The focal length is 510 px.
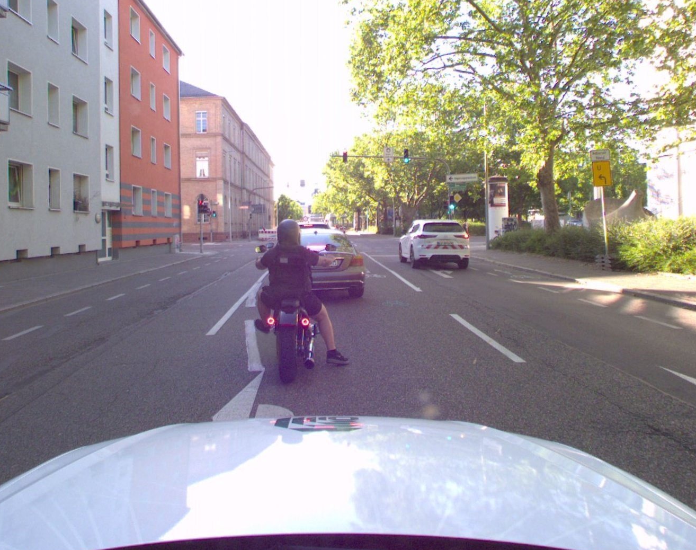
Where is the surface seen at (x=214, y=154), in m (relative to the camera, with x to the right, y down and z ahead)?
(-12.82, -11.25, 46.93)

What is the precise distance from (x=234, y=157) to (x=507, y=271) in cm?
4289

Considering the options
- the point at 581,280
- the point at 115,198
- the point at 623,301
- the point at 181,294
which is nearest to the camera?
the point at 623,301

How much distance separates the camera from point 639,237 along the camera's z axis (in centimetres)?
1466

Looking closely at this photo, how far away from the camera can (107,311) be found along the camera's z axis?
9659mm

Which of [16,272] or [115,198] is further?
[115,198]

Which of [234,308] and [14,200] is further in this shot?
[14,200]

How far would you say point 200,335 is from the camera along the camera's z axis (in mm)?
7310

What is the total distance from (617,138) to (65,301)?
67.0 ft

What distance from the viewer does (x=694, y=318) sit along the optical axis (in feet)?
28.6

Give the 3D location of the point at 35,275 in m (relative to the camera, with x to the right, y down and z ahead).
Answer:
(-9.62, -0.01, 15.13)

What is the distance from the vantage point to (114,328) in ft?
26.2

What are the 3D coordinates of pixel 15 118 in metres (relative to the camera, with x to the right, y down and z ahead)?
(-9.48, -4.36, 13.52)

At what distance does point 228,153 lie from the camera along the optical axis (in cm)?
5020

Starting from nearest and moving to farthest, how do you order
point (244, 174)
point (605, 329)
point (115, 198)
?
point (605, 329) → point (115, 198) → point (244, 174)

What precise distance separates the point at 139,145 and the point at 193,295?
15.3m

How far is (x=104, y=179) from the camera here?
64.4 feet

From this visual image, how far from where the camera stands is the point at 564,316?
881 cm

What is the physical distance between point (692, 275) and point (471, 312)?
705 centimetres

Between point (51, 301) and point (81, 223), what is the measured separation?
7.36 m

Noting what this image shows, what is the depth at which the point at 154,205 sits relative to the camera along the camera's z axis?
2621 centimetres

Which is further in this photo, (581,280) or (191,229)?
(191,229)

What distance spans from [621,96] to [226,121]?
37.6 meters
